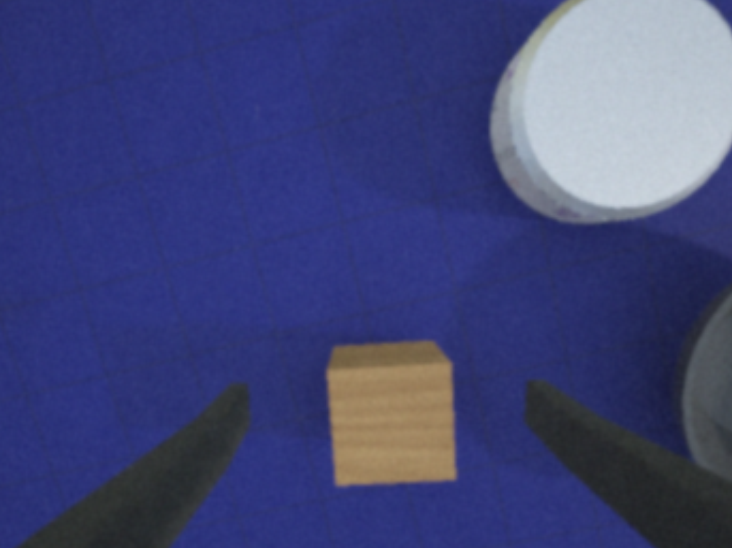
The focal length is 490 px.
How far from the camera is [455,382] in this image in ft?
0.753

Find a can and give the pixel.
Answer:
(619, 103)

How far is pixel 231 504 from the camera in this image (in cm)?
23.1

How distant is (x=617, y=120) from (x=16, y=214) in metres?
0.259

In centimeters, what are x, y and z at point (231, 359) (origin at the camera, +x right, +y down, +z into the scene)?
(-6.5, 4.1, 22.8)

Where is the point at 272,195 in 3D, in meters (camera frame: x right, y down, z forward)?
(-0.043, -0.035, 0.225)

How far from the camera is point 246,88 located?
223mm

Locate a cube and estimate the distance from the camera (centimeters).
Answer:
(391, 412), 18.3 centimeters

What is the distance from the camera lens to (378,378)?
182mm

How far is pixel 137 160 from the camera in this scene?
0.224 m

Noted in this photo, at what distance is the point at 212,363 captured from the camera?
8.96 inches

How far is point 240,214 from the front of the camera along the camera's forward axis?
225 mm

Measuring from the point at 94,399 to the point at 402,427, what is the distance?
154mm

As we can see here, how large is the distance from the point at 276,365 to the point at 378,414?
6.7 cm

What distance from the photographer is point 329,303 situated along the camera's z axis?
8.95 inches
